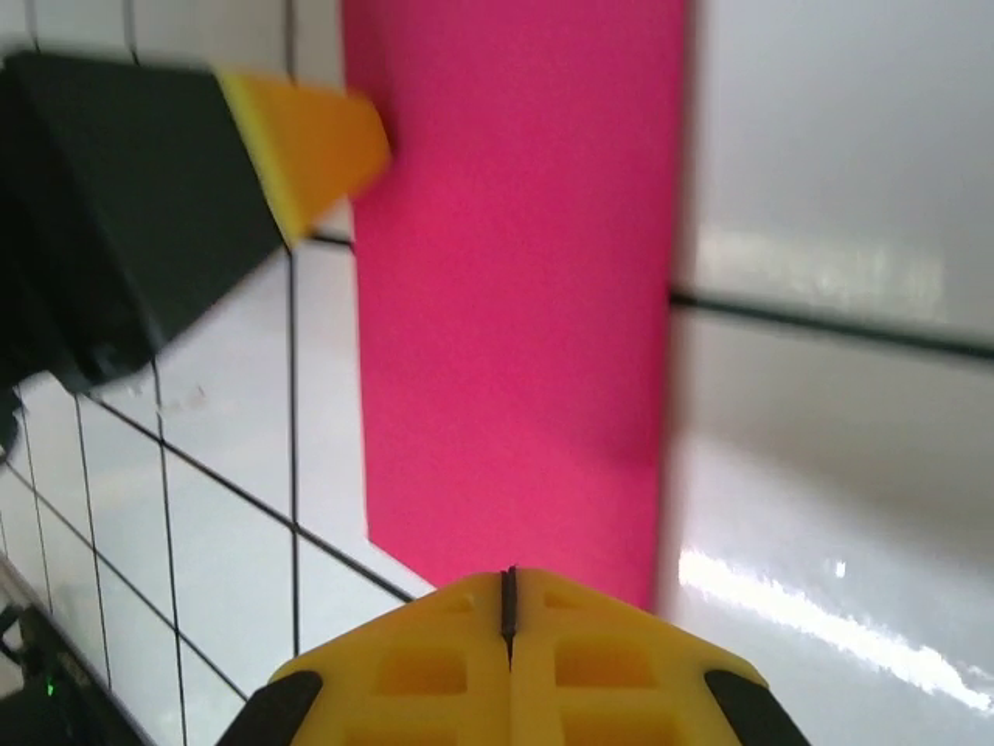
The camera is 0.112 m above the floor.
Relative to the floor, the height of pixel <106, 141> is 0.062 m.
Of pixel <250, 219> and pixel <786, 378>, pixel <250, 219> is higher.
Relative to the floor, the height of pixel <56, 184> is 0.068 m.
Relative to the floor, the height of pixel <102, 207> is 0.064 m.
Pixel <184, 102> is 0.051 m above the floor.
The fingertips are 0.045 m off the floor.
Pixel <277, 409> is 0.000 m above the floor.
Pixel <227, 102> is 0.045 m above the floor.
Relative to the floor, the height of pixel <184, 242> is 0.053 m.
